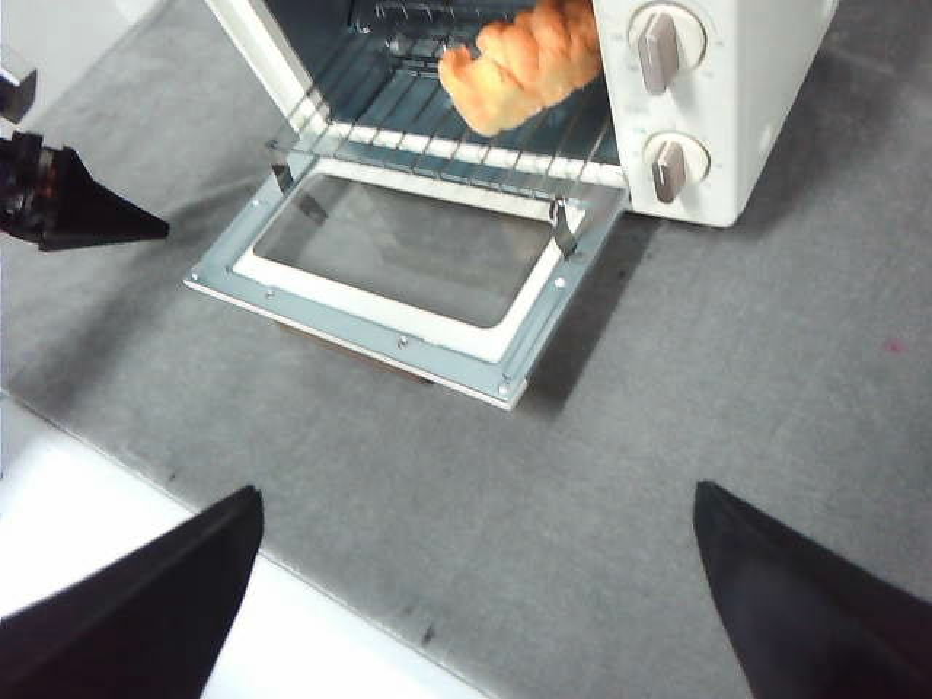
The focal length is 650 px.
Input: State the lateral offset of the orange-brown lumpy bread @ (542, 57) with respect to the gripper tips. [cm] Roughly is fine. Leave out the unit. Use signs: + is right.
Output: +4
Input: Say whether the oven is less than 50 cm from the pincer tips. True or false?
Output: true
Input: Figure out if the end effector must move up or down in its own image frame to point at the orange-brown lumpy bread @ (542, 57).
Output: up
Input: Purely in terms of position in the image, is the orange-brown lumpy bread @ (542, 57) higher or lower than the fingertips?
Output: higher
